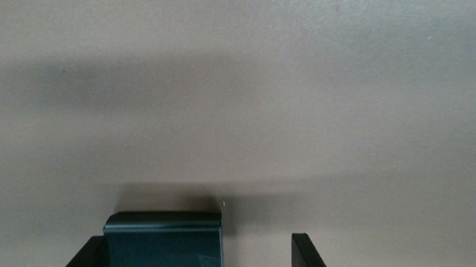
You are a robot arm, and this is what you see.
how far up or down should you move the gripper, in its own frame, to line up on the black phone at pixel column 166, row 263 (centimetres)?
2.6 centimeters down
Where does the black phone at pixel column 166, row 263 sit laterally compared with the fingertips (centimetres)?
2.2 centimeters to the left
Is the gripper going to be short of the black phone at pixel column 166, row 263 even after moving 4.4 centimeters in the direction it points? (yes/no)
No
